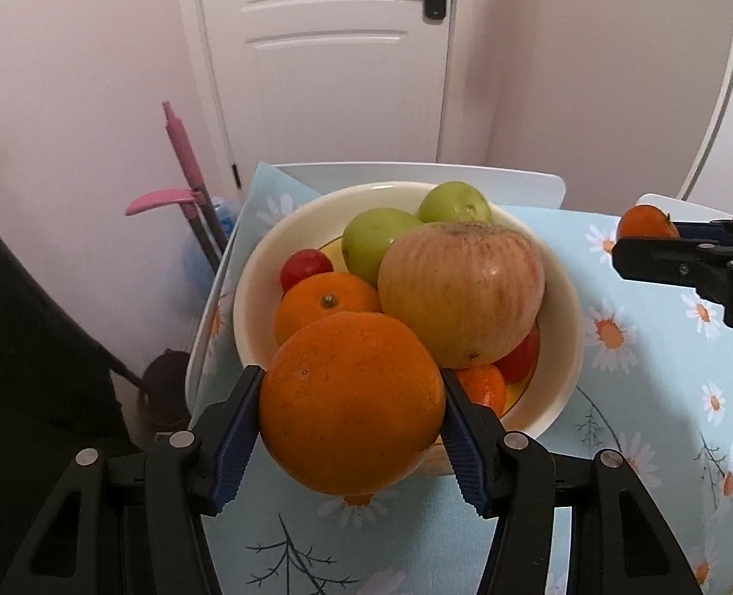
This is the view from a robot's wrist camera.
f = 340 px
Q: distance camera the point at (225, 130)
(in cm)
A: 102.2 cm
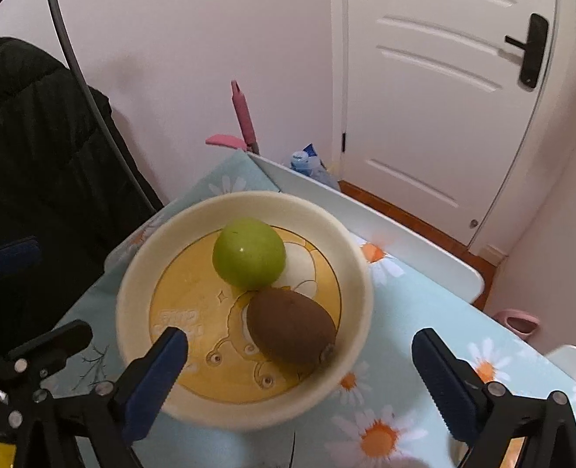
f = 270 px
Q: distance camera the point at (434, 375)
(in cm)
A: 7.8 cm
